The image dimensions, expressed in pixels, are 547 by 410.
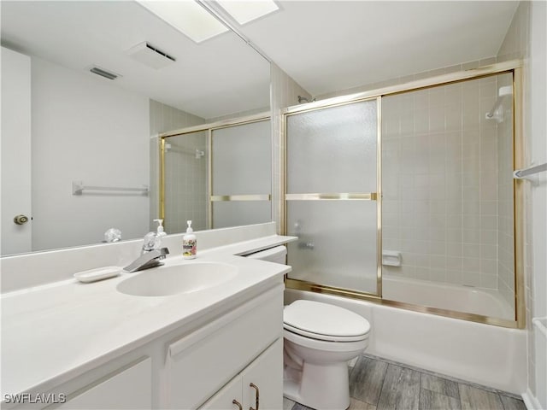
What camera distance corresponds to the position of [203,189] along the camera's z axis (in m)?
1.48

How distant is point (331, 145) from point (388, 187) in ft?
2.95

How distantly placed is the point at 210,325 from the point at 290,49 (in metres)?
1.95

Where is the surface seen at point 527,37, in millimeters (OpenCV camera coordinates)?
(1363, -900, 1378)

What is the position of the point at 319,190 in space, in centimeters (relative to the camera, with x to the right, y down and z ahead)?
(36, -11, 201)

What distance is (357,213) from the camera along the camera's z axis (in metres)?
1.87

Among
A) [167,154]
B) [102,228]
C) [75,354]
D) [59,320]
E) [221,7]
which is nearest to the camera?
[75,354]

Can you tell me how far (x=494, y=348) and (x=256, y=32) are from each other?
7.87 ft

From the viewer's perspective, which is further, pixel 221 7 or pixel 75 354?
pixel 221 7

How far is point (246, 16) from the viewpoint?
1.59 metres

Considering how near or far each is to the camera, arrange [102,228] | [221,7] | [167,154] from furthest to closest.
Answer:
1. [221,7]
2. [167,154]
3. [102,228]

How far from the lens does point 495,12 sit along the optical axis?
1.56m

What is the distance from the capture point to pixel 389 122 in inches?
97.3

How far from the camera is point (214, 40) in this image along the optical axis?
1590 mm

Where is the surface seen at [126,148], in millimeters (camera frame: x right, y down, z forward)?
(-609, -236, 1067)

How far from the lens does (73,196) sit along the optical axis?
91 centimetres

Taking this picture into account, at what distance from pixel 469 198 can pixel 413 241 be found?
22.7 inches

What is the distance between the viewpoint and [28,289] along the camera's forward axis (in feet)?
2.58

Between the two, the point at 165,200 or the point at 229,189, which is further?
the point at 229,189

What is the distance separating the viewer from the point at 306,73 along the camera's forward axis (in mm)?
2289

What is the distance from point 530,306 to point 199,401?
1.68 m

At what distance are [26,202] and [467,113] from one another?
113 inches

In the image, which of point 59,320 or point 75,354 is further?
point 59,320
